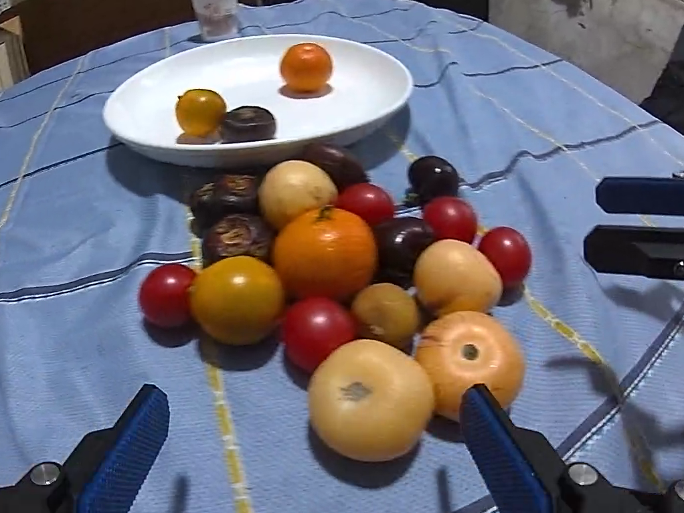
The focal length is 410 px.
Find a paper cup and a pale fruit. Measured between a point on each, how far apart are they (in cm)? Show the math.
Paper cup: pixel (214, 12), depth ~ 48.6 cm
Pale fruit: pixel (370, 408), depth ~ 12.4 cm
Offset across the image ~ 45.5 cm
Depth offset = 48.6 - 12.4 = 36.2 cm
Distance = sqrt(offset across the image**2 + depth offset**2) = sqrt(45.5**2 + 36.2**2) = 58.1 cm
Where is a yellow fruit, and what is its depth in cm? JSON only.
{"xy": [199, 110], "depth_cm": 26.2}
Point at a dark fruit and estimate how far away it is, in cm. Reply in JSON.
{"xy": [247, 124], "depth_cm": 25.7}
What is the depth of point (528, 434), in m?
0.08
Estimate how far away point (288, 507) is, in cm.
12.9
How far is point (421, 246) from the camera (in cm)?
18.7
